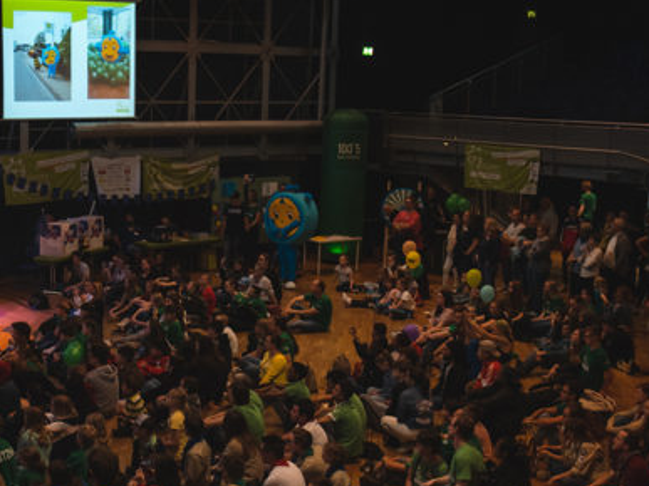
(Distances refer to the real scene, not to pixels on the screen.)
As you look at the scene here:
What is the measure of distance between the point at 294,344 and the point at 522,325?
12.5 ft

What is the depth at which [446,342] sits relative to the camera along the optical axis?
12049mm

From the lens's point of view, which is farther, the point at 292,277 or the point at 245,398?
the point at 292,277

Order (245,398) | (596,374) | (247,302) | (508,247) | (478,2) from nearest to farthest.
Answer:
(245,398) < (596,374) < (247,302) < (508,247) < (478,2)

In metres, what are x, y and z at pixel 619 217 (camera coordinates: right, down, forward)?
(3.77, -0.29, 15.48)

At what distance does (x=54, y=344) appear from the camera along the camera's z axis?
1157 centimetres

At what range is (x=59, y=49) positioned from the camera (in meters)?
18.2

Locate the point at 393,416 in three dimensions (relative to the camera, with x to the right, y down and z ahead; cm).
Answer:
(63, 162, 1045)

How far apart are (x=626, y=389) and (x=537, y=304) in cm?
329

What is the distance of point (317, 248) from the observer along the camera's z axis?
20502 millimetres

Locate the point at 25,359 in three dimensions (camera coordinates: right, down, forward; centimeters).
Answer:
(-280, 108, 1017)

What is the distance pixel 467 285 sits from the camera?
16.9m

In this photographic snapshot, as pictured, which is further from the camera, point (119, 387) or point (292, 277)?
point (292, 277)

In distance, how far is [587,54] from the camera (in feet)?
78.5

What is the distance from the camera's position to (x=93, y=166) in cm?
1877

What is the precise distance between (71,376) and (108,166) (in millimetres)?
9198

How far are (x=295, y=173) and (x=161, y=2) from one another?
4.65 meters

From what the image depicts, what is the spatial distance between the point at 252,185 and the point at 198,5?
347cm

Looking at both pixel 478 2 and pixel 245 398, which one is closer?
pixel 245 398

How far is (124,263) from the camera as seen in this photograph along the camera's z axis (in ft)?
52.8

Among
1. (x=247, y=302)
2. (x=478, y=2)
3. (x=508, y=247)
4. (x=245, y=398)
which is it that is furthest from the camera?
(x=478, y=2)

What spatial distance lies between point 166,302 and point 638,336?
20.2 feet

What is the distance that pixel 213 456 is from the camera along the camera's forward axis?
27.4 feet
